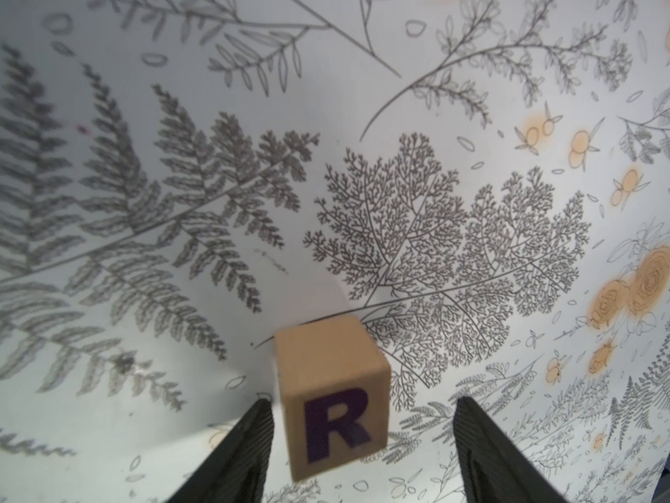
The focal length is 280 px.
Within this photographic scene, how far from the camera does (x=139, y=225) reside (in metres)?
0.079

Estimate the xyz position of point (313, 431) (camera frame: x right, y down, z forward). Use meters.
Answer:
(-0.005, 0.044, 0.075)

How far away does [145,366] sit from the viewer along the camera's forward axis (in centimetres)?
8.9

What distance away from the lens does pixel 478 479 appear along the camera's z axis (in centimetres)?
6.5

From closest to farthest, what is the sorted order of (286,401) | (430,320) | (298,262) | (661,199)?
(286,401), (298,262), (430,320), (661,199)

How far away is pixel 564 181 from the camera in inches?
4.71

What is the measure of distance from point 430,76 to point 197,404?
126 millimetres

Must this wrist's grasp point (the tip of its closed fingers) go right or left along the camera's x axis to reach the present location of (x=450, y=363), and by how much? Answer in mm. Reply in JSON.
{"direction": "right", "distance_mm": 45}

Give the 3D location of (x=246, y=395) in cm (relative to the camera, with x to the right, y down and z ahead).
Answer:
(-3.0, 4.7, 10.1)

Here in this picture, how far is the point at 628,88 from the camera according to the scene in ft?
0.384

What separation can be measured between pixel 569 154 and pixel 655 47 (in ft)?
0.206

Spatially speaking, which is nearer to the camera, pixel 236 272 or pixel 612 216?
pixel 236 272

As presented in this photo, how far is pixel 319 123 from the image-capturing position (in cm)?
8.4

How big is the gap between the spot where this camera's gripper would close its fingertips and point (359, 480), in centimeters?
5.9

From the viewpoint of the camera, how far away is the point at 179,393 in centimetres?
9.4

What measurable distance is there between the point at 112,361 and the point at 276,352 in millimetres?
45

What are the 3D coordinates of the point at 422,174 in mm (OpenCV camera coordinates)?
(31, -26, 98)

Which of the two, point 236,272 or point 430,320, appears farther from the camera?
point 430,320

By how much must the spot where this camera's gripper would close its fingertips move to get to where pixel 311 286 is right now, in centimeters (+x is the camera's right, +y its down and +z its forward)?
(-1.6, -3.9, 0.2)

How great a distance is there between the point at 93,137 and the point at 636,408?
360 millimetres

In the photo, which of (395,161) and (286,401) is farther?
(395,161)

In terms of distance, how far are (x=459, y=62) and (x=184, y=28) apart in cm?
8.1

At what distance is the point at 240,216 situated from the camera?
85 mm

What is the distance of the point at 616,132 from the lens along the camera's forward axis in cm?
12.2

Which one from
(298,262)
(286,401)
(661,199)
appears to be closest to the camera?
(286,401)

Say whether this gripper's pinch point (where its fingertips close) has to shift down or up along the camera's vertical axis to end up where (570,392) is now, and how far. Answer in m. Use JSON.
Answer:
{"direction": "down", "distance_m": 0.035}

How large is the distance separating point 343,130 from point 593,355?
0.204 meters
